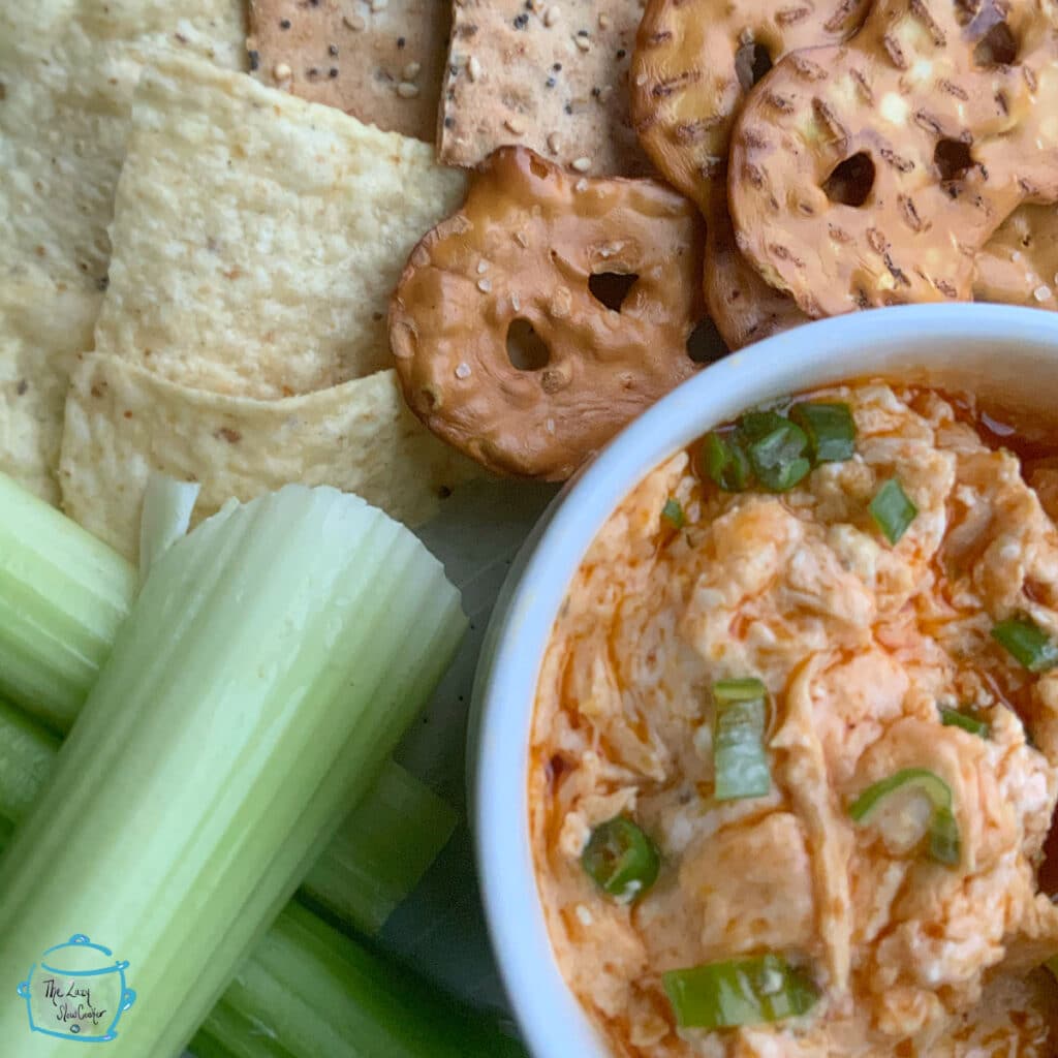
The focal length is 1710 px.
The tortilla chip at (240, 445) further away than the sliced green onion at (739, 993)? yes
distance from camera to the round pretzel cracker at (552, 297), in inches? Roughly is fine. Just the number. 9
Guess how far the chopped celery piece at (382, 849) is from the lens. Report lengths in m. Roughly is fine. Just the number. 0.24
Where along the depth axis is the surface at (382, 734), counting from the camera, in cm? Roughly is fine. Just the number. 23
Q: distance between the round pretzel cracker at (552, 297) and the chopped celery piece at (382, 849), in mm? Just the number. 79
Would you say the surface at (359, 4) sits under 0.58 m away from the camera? yes
